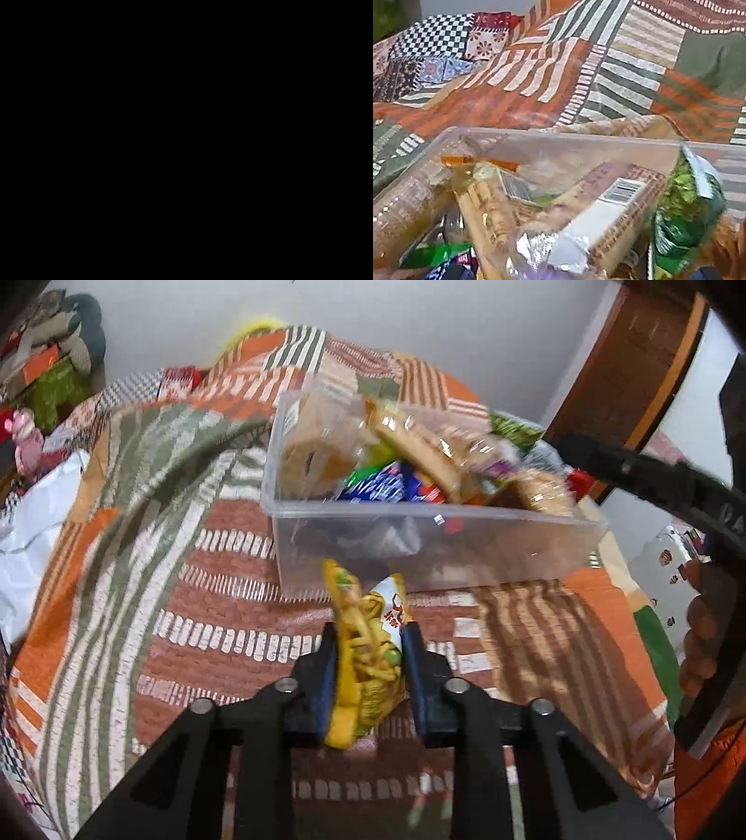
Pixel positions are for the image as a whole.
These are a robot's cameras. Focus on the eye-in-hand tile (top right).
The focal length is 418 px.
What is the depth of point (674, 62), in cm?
51.0
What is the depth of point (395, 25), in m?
1.53
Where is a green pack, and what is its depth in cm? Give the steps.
Position in the image: (682, 213)
Opposite edges: (656, 208), (713, 231)
Apparent size = √((713 − 656)² + (231 − 208)²) = 61 px
True size ≈ 2.7 cm
Distance = focal length × true size / apparent size = 418 × 2.7 / 61 = 18.5 cm
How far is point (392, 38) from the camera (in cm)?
104.4
